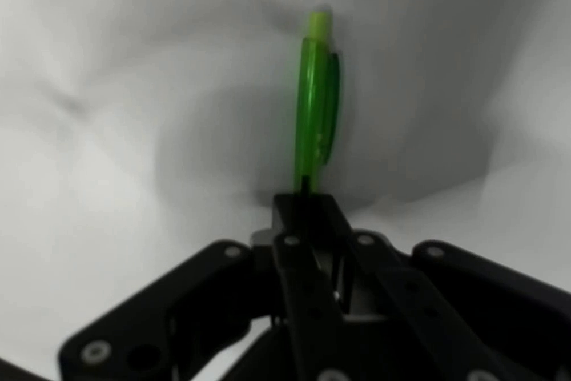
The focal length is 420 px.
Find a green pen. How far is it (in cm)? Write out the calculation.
Position in the image: (314, 107)
Endpoints: (311, 191), (325, 8)
Apparent size = sqrt((325 - 311)^2 + (191 - 8)^2) = 184 px
Real size ≈ 6.8 cm
Depth = focal length * real size / apparent size = 420 * 6.8 / 184 = 15.5 cm
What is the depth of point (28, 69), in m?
0.152
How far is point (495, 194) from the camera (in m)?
0.183
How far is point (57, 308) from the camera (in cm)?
19.0
